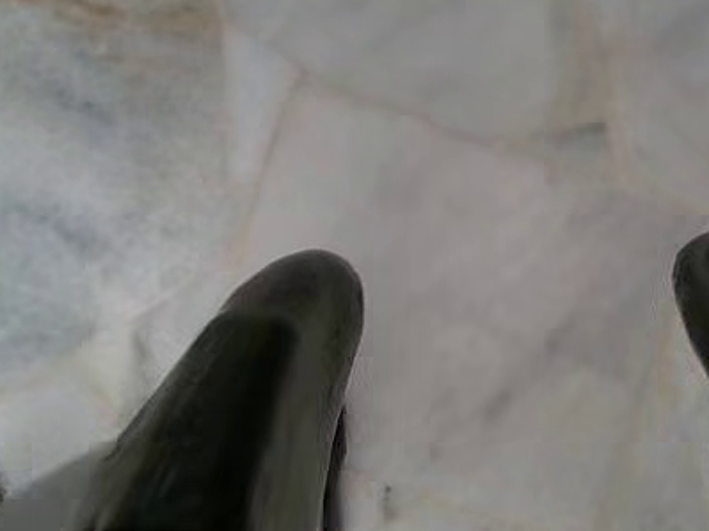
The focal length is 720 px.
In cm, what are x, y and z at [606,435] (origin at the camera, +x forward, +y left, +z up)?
(59.8, -21.6, -14.7)

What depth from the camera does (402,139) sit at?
0.658 m

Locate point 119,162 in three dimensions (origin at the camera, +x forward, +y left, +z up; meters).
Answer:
(0.685, 0.211, 0.092)

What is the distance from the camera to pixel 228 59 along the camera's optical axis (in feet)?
2.234

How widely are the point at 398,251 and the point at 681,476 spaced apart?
315mm

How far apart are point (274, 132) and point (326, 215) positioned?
0.294ft

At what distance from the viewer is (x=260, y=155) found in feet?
2.202

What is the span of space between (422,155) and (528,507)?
324mm

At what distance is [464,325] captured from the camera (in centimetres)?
63.6

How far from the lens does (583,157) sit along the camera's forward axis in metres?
0.638

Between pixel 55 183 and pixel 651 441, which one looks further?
pixel 55 183

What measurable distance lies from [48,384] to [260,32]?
0.371m

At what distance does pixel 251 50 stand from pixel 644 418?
1.572ft

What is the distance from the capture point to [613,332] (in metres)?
0.619

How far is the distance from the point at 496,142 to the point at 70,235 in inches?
15.53

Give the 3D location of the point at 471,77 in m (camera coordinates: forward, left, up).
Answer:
(0.656, -0.107, 0.170)

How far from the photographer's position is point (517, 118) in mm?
648

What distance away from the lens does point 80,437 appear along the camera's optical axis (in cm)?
66.9

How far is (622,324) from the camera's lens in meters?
0.618

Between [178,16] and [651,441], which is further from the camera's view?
[178,16]
